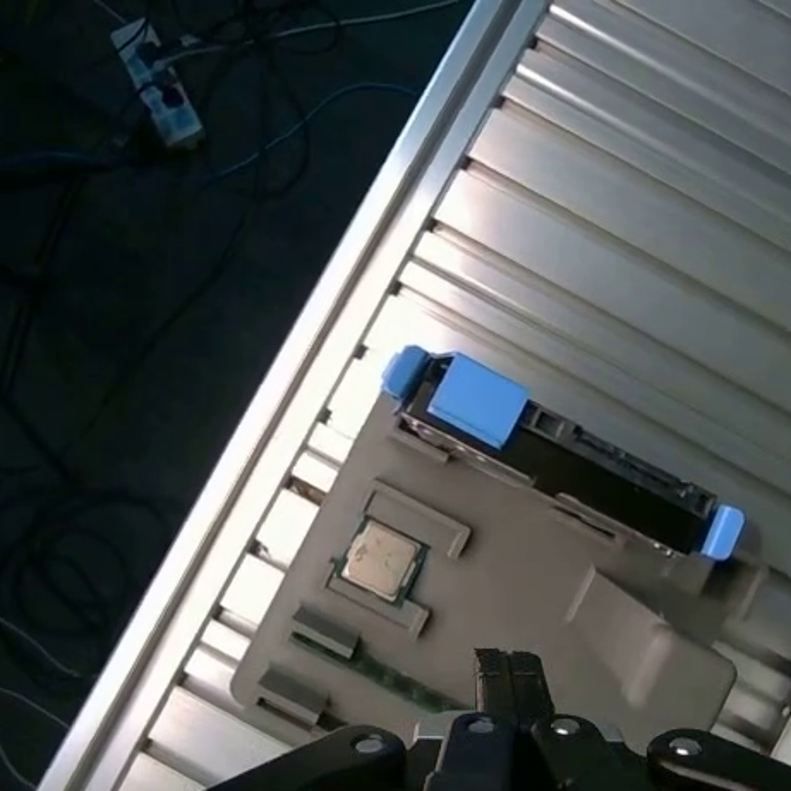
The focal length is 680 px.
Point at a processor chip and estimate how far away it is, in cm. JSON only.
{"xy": [383, 558], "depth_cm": 34.7}
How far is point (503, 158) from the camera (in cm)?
37.4
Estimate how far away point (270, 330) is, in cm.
118.6
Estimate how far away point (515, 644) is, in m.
0.356
